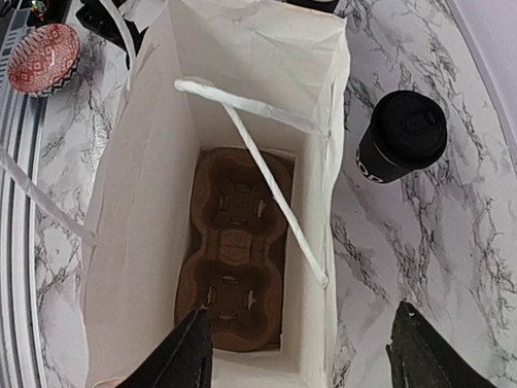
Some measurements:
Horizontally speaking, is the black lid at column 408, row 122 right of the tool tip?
yes
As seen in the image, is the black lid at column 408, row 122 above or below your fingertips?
above
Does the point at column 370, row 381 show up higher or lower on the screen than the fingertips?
lower
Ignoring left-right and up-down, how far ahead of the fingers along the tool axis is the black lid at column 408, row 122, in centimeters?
~26.9 centimeters
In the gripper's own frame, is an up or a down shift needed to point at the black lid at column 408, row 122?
down
